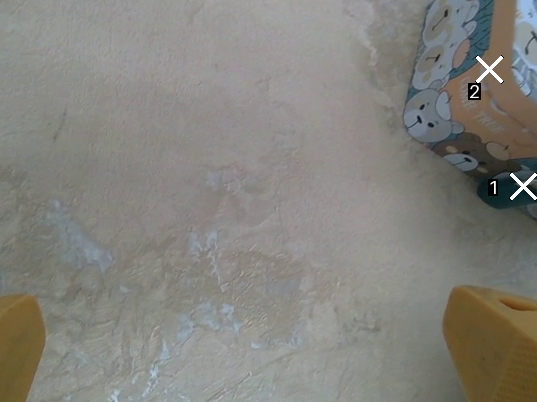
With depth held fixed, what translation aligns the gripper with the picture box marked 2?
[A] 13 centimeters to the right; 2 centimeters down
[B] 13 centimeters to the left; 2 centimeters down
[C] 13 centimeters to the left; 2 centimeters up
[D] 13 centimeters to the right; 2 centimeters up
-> [D]
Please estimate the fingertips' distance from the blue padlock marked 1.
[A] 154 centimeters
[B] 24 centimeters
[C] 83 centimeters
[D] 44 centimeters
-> [B]
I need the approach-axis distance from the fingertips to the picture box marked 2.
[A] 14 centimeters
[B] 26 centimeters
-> [A]
